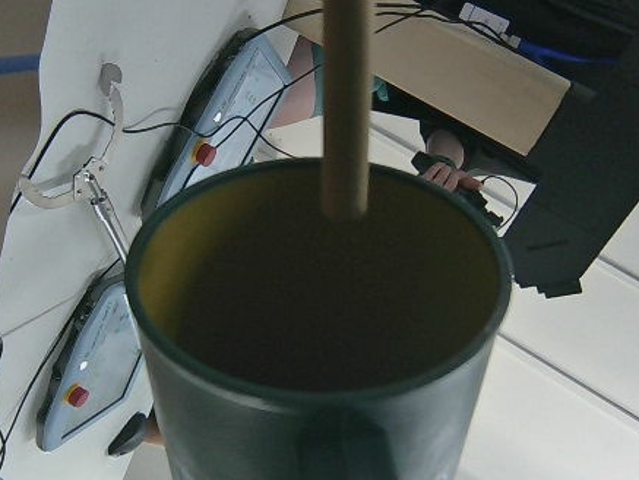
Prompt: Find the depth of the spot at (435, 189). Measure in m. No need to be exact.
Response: 0.15

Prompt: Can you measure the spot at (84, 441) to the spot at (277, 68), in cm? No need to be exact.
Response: 73

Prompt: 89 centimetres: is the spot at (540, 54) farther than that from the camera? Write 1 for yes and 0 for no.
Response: 1

